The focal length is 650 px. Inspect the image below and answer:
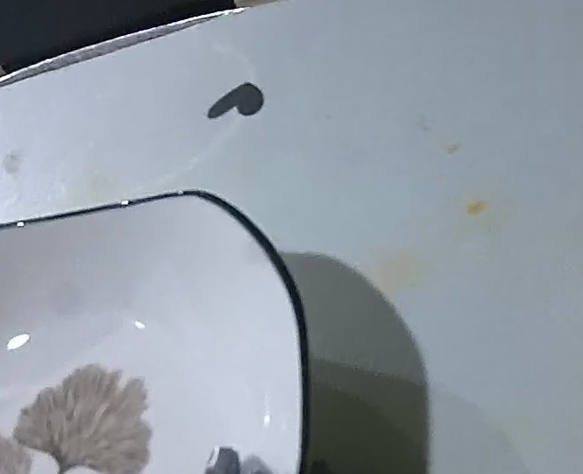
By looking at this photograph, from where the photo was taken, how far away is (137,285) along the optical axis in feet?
0.640

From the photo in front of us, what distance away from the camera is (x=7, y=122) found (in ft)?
1.301

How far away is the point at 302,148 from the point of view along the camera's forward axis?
0.931 feet

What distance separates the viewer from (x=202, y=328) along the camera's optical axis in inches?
7.14

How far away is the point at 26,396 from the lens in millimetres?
196

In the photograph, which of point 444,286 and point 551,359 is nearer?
point 551,359

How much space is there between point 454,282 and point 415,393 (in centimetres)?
4.3

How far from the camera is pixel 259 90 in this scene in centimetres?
32.4

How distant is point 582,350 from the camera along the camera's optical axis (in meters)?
0.185

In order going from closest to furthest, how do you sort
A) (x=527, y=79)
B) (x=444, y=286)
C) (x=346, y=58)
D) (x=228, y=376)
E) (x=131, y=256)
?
(x=228, y=376) < (x=131, y=256) < (x=444, y=286) < (x=527, y=79) < (x=346, y=58)

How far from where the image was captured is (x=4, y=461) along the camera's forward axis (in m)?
0.182

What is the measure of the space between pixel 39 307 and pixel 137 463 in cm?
6.5

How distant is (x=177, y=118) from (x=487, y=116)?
0.155 meters

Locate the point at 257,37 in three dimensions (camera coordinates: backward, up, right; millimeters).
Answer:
(-361, 115, -19)

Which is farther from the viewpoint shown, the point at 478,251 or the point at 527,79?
the point at 527,79

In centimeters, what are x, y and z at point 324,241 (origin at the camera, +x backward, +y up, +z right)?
(-24.5, -0.2, 1.2)

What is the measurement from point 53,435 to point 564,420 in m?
0.154

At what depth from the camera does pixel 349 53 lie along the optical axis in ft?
1.061

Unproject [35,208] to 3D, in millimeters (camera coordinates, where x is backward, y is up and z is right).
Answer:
(-320, 18, -132)

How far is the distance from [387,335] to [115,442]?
9.3cm

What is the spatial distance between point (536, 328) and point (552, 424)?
0.033 meters

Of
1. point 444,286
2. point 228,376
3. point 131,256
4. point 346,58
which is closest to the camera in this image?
point 228,376
